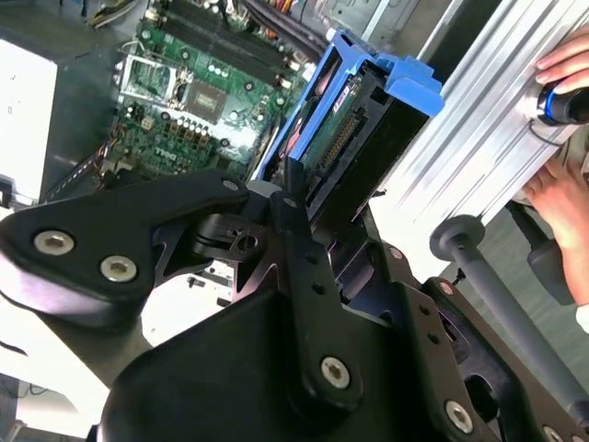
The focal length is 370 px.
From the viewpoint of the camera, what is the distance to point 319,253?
9.6 cm

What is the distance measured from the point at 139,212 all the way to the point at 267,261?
3.6 centimetres

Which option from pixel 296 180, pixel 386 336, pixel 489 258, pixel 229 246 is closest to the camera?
pixel 386 336

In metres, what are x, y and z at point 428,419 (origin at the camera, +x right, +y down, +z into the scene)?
(0.025, 0.037, 0.066)

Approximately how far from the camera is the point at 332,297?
83 mm

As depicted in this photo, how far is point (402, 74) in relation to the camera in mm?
114

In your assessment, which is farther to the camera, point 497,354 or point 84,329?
point 497,354

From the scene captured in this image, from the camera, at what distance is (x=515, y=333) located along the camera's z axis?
1.532 ft

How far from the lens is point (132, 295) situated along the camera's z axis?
0.210 ft

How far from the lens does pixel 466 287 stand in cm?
177.5

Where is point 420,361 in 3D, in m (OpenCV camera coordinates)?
(0.027, 0.030, 0.076)

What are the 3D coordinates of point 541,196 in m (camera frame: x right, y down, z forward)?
(0.413, -0.037, 0.599)

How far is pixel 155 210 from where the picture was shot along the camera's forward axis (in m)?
0.085

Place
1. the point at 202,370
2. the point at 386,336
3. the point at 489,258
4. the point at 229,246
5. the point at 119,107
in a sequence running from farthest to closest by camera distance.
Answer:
1. the point at 489,258
2. the point at 119,107
3. the point at 229,246
4. the point at 386,336
5. the point at 202,370

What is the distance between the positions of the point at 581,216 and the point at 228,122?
21.94 inches

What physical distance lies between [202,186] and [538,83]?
0.469 meters

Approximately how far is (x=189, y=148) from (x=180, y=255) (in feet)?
1.216

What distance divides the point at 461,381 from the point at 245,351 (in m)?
0.046

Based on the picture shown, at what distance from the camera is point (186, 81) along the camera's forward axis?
15.86 inches

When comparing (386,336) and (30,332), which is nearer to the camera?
(30,332)

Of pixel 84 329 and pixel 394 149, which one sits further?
pixel 394 149

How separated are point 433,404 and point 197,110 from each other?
1.352ft

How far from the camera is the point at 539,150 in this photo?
0.471 metres
